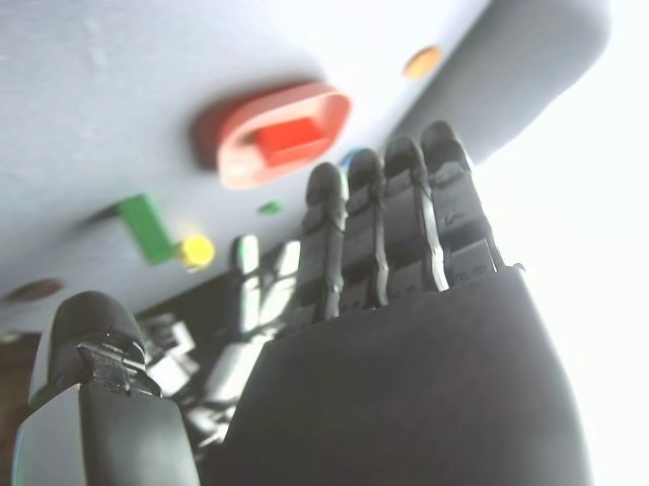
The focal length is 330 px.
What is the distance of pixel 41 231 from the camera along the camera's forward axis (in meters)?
0.28

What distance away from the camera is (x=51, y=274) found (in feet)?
1.18

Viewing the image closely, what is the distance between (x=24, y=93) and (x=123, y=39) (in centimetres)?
5.7

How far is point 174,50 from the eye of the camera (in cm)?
18.7

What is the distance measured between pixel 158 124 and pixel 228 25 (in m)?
0.09

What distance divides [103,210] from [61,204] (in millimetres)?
40

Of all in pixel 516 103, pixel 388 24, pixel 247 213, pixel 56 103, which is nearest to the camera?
pixel 56 103

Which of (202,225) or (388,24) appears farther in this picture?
(202,225)

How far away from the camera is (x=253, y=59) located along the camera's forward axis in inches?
8.83

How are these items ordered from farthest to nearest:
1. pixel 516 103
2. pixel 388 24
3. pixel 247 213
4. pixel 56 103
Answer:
pixel 247 213 > pixel 516 103 > pixel 388 24 > pixel 56 103

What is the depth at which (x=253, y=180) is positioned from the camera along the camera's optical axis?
14.23 inches

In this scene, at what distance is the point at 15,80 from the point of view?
15.4 cm

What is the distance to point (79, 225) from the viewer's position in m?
0.30

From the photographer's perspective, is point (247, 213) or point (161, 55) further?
point (247, 213)

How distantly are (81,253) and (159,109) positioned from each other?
0.23 meters

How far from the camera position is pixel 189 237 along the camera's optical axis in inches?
18.87

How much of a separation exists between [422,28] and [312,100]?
0.379ft

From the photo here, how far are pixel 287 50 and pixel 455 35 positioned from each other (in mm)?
199

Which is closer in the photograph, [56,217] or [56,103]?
[56,103]

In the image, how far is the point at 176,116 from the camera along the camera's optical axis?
0.24 m

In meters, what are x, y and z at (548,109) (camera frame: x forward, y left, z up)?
(0.348, -0.211, 0.156)

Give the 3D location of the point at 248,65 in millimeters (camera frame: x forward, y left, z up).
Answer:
(228, 67, 132)

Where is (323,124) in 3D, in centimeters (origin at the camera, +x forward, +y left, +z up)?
(34.6, 2.4, 14.0)
